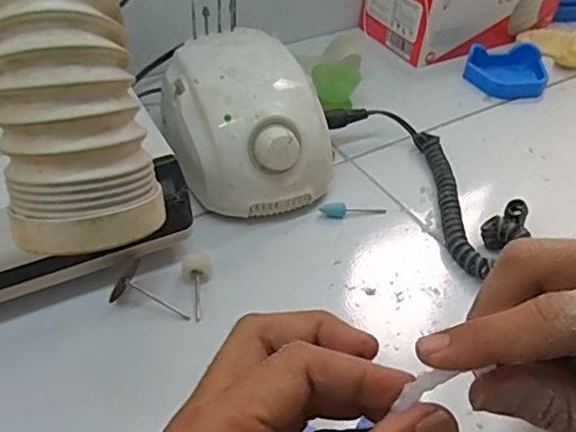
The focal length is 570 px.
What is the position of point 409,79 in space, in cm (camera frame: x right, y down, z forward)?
(12.2, -13.7, 56.8)

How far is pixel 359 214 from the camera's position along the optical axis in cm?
41.4

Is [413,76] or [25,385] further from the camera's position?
[413,76]

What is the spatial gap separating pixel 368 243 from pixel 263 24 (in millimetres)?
341

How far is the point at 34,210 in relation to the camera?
8.54 inches

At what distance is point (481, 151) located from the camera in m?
0.491

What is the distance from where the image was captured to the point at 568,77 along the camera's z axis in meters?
0.593

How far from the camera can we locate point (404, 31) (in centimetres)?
57.7

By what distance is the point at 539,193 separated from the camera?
0.453m

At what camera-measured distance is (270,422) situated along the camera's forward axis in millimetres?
197

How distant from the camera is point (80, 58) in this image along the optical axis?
0.681 ft

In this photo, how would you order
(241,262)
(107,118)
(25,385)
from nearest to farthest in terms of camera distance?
1. (107,118)
2. (25,385)
3. (241,262)

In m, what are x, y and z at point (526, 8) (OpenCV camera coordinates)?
(0.258, -0.224, 0.613)

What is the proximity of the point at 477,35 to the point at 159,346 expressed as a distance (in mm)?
475

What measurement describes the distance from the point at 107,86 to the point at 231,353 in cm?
11.5

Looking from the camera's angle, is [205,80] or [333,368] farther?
[205,80]

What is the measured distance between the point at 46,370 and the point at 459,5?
0.482 m

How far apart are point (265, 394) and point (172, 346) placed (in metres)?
0.141

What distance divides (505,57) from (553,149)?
139mm

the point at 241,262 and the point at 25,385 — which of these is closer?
the point at 25,385

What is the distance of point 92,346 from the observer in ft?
1.065

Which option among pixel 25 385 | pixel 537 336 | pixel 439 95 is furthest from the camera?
pixel 439 95

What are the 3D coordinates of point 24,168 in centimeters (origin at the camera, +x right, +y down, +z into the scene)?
(-10.1, -1.8, 21.6)
